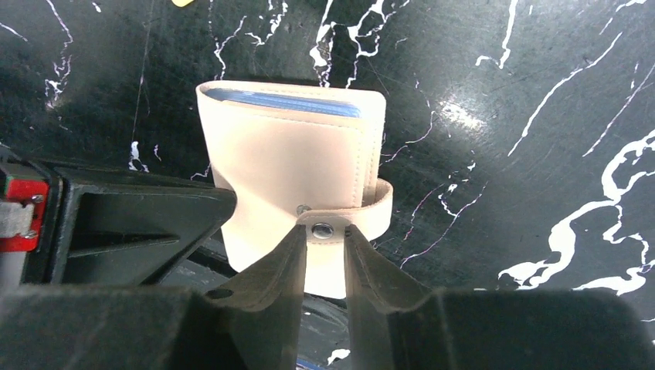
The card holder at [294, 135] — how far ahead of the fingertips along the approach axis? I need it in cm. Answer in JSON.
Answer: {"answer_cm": 2.3}
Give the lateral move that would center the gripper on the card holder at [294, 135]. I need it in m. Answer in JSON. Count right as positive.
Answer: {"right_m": -0.011}
